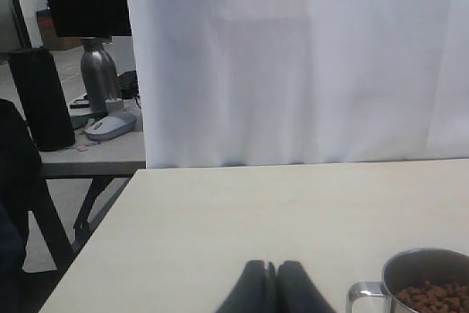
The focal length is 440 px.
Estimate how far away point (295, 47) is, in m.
0.60
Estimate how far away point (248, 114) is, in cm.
64.3
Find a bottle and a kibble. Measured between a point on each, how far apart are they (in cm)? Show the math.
Bottle: at (98, 65), depth: about 89.7 cm
Kibble: at (452, 302), depth: about 32.0 cm
Difference across the image: about 59.8 cm
Depth difference = 89.7 - 32.0 = 57.7 cm
Distance = sqrt(difference across the image^2 + depth difference^2) = sqrt(59.8^2 + 57.7^2) = 83.1 cm
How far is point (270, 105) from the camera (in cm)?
63.7
